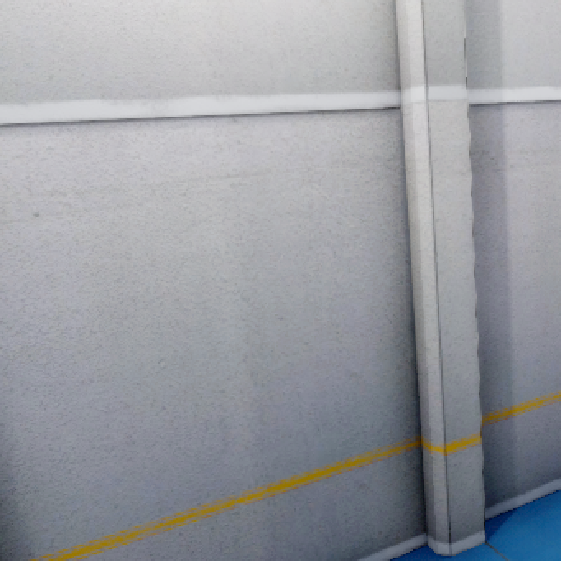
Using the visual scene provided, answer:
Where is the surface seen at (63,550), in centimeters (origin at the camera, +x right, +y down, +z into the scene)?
(-151, 187, 383)

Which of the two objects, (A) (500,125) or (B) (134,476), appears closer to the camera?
(B) (134,476)

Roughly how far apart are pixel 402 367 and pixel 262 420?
1325 mm

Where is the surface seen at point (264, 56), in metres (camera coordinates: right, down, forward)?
(-0.12, -1.65, 3.79)

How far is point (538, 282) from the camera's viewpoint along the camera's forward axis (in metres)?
5.09

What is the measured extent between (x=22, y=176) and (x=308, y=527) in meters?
3.52

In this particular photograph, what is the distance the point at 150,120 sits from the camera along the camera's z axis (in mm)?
3580

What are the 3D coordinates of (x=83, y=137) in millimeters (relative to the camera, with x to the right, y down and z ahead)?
(-1296, -948, 3449)

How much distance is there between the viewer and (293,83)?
3.90 m

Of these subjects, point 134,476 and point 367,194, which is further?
point 367,194

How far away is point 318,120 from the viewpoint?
13.2ft

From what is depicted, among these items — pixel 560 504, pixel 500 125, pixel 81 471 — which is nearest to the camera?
pixel 81 471

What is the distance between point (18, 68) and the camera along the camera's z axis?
326 centimetres

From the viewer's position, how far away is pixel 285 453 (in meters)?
4.35

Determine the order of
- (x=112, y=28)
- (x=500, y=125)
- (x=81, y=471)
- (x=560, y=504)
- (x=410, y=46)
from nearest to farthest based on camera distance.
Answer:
1. (x=112, y=28)
2. (x=81, y=471)
3. (x=410, y=46)
4. (x=500, y=125)
5. (x=560, y=504)

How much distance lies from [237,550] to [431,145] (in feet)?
11.8

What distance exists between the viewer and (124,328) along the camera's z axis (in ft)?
12.3

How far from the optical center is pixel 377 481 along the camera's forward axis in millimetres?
4734

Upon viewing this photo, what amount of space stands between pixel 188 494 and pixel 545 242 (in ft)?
13.0

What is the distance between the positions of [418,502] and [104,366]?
123 inches

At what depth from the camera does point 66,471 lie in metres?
3.75

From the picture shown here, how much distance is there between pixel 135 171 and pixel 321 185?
4.63 feet

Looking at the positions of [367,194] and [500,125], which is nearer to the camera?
[367,194]
